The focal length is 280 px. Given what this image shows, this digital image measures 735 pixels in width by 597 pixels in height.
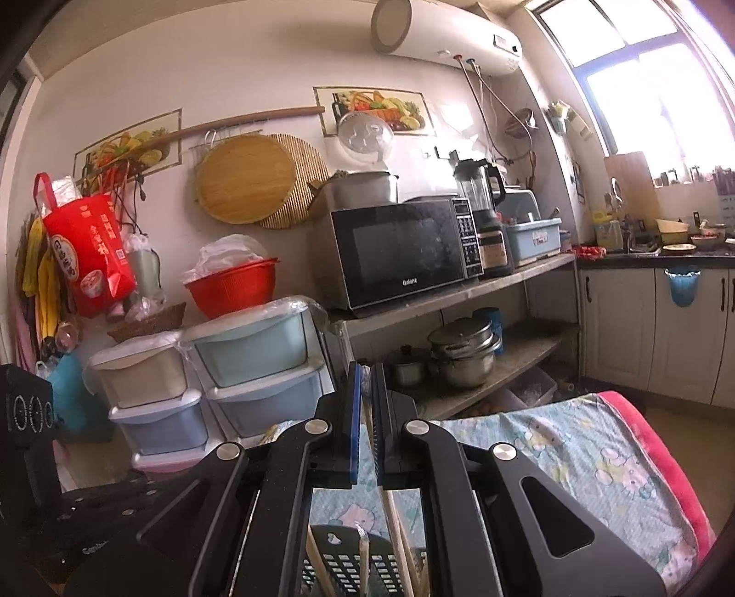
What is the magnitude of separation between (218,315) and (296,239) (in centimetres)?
44.1

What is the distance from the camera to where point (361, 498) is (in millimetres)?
369

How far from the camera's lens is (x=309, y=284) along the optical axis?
40.31 inches

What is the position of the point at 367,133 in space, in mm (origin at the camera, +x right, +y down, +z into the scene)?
(12, -704, 1028)

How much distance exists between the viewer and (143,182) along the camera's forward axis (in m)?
0.767

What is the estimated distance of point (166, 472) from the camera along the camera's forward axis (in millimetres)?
554

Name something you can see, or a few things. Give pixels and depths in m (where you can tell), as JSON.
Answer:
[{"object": "chopsticks", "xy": [391, 505]}, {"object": "basket", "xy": [342, 562]}, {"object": "microwave", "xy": [399, 256], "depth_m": 0.759}, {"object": "red bag", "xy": [87, 253]}]

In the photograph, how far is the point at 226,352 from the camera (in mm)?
634

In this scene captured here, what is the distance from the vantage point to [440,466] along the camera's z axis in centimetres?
6.1

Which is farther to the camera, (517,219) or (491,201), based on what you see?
(517,219)

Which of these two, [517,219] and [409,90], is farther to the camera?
[409,90]

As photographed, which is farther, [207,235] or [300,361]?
[207,235]

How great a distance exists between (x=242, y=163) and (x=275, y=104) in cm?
33.6

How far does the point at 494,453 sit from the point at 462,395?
0.893 metres

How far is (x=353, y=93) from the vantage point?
105.4 centimetres

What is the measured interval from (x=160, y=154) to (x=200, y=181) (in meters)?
0.260

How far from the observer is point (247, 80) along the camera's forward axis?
87.6cm

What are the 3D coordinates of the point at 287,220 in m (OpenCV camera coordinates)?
(-0.280, -0.298, 0.971)
